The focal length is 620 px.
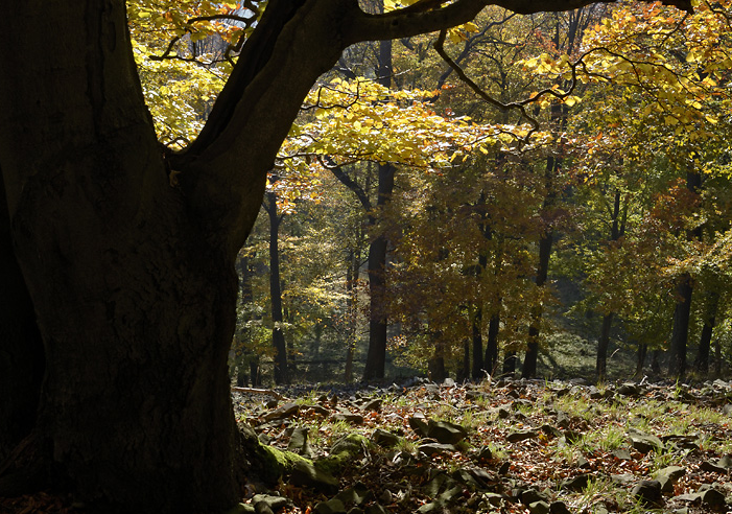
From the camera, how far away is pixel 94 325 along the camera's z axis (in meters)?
2.77

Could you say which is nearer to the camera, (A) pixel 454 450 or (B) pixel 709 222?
(A) pixel 454 450

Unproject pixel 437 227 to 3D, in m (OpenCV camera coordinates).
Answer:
(1.67, -0.70, 14.75)

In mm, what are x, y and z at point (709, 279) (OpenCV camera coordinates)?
(8515, 566, 15711)

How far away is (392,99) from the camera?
756 centimetres

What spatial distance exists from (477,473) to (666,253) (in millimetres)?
15473

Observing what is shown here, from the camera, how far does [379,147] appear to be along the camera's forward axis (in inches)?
273

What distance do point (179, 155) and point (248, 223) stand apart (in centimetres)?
48

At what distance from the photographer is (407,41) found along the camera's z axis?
61.4 feet

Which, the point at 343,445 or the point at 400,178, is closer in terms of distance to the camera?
the point at 343,445

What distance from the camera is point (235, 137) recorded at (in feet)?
9.89

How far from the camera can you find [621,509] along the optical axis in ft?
11.9

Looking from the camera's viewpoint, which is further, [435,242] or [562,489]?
[435,242]

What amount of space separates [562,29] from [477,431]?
17.5 m

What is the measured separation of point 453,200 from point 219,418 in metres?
12.1

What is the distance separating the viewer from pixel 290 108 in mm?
3140

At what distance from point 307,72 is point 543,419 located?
363 centimetres

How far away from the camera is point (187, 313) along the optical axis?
2.89 metres

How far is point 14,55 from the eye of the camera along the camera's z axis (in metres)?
2.57

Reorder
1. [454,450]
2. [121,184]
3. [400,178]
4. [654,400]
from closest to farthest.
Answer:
[121,184]
[454,450]
[654,400]
[400,178]

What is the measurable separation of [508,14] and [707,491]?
17547mm

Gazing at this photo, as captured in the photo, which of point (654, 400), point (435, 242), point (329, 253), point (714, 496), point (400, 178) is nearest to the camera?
point (714, 496)

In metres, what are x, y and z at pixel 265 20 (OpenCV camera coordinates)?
(-0.52, -1.21, 3.21)
